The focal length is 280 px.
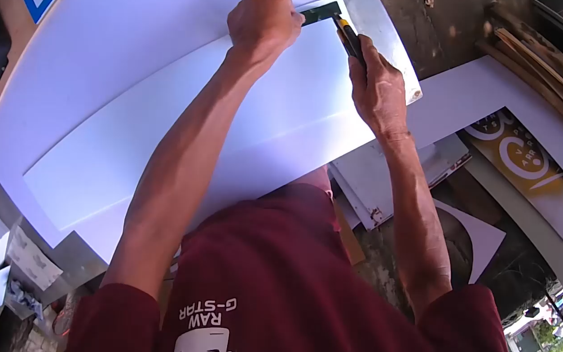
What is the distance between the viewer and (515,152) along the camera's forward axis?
83.2 cm

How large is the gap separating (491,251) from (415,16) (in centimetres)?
101.7

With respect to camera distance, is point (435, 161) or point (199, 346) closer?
point (199, 346)

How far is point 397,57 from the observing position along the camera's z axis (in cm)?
43.1

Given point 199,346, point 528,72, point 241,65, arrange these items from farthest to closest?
point 528,72 → point 241,65 → point 199,346

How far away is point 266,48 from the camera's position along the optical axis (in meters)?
0.285

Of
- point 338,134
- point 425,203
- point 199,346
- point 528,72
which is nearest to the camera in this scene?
point 199,346

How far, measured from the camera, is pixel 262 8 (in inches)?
11.07

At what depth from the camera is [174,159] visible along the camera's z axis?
0.263 metres

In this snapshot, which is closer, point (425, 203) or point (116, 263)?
point (116, 263)

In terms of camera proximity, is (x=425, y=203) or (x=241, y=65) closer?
(x=241, y=65)

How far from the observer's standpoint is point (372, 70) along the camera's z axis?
12.94 inches

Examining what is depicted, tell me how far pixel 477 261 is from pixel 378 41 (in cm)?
77.8

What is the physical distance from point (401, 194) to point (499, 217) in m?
0.780

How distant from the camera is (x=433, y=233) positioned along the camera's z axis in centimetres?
33.7

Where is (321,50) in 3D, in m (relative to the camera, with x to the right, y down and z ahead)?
(0.073, -0.227, 0.460)

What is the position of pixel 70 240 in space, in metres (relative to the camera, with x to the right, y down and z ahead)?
(-0.694, 0.206, 0.695)

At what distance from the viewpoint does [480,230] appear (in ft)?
2.620

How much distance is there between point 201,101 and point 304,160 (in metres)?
0.269

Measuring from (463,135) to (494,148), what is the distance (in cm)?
15.9

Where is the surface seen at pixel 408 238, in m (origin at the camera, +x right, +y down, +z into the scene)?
(0.177, 0.087, 0.350)

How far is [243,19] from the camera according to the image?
29.3cm

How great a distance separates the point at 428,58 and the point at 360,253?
3.088ft
